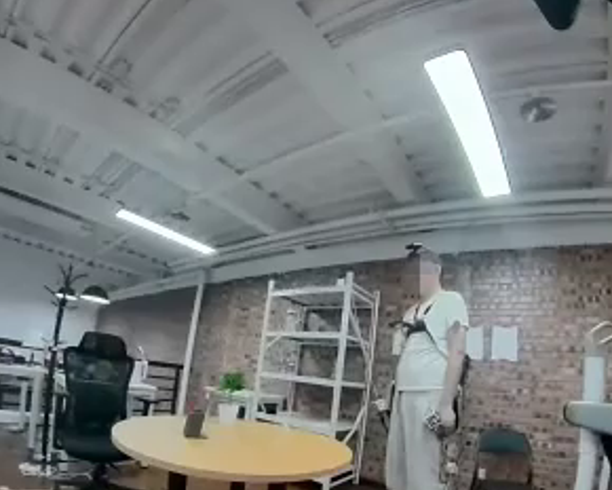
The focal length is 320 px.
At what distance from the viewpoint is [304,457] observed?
110.2 cm

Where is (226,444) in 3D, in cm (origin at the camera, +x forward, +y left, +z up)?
(115.8, 35.3, -83.0)

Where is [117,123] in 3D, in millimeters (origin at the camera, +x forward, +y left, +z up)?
(2884, 1752, 1229)

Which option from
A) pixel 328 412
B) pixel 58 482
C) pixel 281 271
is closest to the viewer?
pixel 58 482

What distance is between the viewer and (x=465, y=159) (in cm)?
316.6

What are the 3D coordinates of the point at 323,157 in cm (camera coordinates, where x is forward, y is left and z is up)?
(359.4, -19.0, 95.8)

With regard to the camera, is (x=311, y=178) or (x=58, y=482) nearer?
(x=58, y=482)

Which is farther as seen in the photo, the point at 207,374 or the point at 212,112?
the point at 207,374

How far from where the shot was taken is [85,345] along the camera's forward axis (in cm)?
222.6

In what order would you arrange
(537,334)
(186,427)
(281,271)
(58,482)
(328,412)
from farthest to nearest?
(281,271) → (328,412) → (537,334) → (58,482) → (186,427)

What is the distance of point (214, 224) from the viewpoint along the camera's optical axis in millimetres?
5236

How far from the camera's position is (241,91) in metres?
2.864

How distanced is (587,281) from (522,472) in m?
1.986

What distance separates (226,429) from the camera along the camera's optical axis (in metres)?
1.472

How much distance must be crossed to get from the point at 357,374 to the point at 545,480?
2.346 metres

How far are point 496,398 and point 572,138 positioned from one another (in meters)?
2.610

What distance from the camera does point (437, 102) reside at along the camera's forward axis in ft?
8.650

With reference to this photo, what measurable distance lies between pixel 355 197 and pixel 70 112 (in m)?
3.215

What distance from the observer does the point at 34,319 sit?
5344 mm

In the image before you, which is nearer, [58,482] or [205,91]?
[58,482]

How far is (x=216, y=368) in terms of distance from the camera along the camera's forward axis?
513.6cm

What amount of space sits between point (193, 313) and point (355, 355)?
3601 millimetres

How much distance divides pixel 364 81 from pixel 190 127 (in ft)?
5.833
